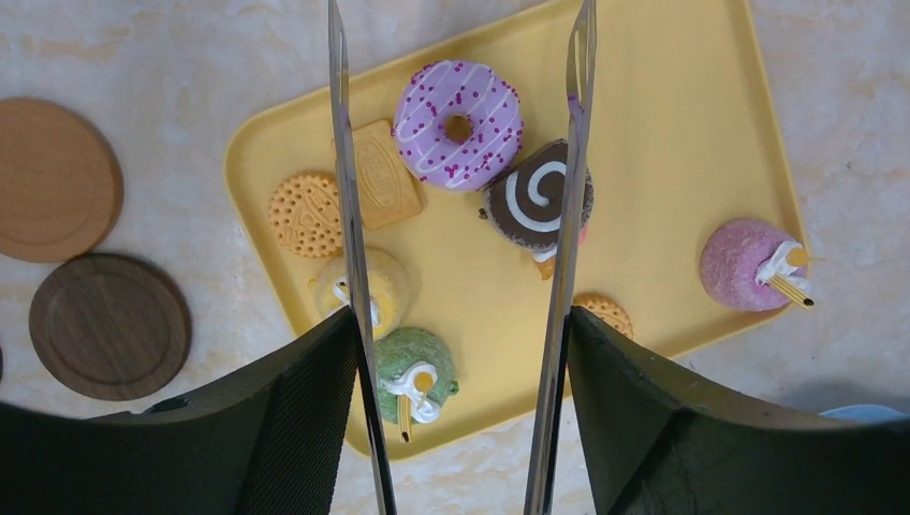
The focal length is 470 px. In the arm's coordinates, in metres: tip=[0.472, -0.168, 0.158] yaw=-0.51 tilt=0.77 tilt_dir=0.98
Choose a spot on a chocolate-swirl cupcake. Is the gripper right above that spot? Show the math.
Chocolate-swirl cupcake: at (523, 211)
Spot straight below the gripper: (445, 267)
Error right in the picture ≈ 0.040 m
Error up in the picture ≈ 0.034 m
Picture right, in the arm's axes = (cos(yaw), sin(yaw)) = (cos(-0.51), sin(-0.51)) = (0.873, -0.488)
Picture up, in the arm's axes = (-sin(yaw), cos(yaw)) = (0.488, 0.873)
Move = error right · picture right + error up · picture up = 0.040 · (0.873, -0.488) + 0.034 · (0.488, 0.873) = (0.052, 0.010) m
New position = tip + move = (0.472, -0.168) + (0.052, 0.010) = (0.524, -0.158) m
Length of the move = √(0.052² + 0.010²) = 0.053 m
Lined up (within 0.02 m)? 0.053 ≥ 0.02, so no
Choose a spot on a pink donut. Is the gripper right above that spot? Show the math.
Pink donut: at (456, 88)
Spot straight below the gripper: (445, 267)
Error right in the picture ≈ 0.004 m
Error up in the picture ≈ 0.095 m
Picture right, in the arm's axes = (cos(yaw), sin(yaw)) = (cos(-0.51), sin(-0.51)) = (0.873, -0.488)
Picture up, in the arm's axes = (-sin(yaw), cos(yaw)) = (0.488, 0.873)
Move = error right · picture right + error up · picture up = 0.004 · (0.873, -0.488) + 0.095 · (0.488, 0.873) = (0.050, 0.081) m
New position = tip + move = (0.472, -0.168) + (0.050, 0.081) = (0.522, -0.087) m
Length of the move = √(0.050² + 0.081²) = 0.095 m
Lined up (within 0.02 m)? 0.095 ≥ 0.02, so no
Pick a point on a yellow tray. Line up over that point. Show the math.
Yellow tray: at (687, 161)
Spot straight below the gripper: (445, 267)
Error right in the picture ≈ 0.145 m
Error up in the picture ≈ 0.064 m
Picture right, in the arm's axes = (cos(yaw), sin(yaw)) = (cos(-0.51), sin(-0.51)) = (0.873, -0.488)
Picture up, in the arm's axes = (-sin(yaw), cos(yaw)) = (0.488, 0.873)
Move = error right · picture right + error up · picture up = 0.145 · (0.873, -0.488) + 0.064 · (0.488, 0.873) = (0.158, -0.015) m
New position = tip + move = (0.472, -0.168) + (0.158, -0.015) = (0.630, -0.183) m
Length of the move = √(0.158² + (-0.015)²) = 0.159 m
Lined up already (within 0.02 m)? 0.159 ≥ 0.02, so no
